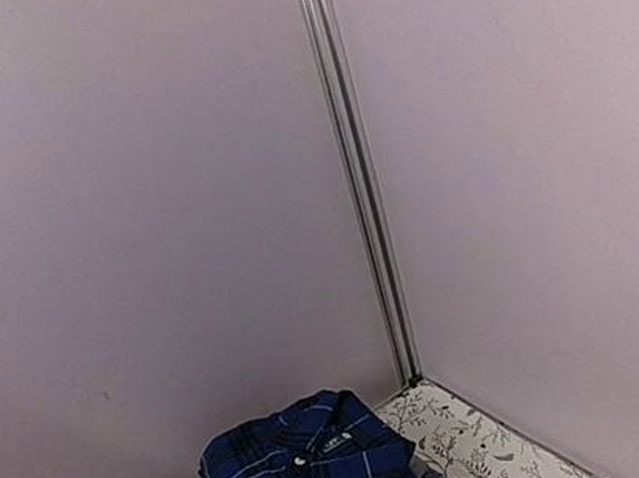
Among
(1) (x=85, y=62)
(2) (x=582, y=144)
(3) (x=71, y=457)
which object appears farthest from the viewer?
(3) (x=71, y=457)

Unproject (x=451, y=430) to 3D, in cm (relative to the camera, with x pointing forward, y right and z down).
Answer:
(68.2, 18.2, 26.7)

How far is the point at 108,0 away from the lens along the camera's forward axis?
548 mm

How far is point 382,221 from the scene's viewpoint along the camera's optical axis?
759 mm

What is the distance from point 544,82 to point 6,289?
62.0 cm

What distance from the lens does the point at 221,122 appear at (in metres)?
0.646

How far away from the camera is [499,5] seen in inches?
17.09

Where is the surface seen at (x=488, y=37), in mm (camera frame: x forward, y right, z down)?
(462, 158, -195)

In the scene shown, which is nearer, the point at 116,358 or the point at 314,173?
the point at 116,358

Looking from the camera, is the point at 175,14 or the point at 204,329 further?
the point at 204,329

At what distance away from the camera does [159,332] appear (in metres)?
0.657

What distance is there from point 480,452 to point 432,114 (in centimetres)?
43.3

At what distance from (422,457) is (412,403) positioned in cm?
11.9

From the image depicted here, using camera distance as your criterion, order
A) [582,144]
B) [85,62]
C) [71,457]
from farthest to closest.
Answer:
[71,457] > [85,62] > [582,144]

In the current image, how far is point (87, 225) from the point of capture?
59.1 cm

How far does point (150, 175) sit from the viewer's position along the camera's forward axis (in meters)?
0.617

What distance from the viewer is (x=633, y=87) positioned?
350mm

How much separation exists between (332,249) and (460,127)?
0.932 feet

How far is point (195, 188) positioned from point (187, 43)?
0.594ft

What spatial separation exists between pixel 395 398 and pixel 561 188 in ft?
1.521

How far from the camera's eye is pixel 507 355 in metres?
0.618

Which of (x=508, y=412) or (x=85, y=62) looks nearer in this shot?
(x=85, y=62)

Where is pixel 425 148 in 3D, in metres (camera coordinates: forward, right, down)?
(0.615, 0.125, -0.109)
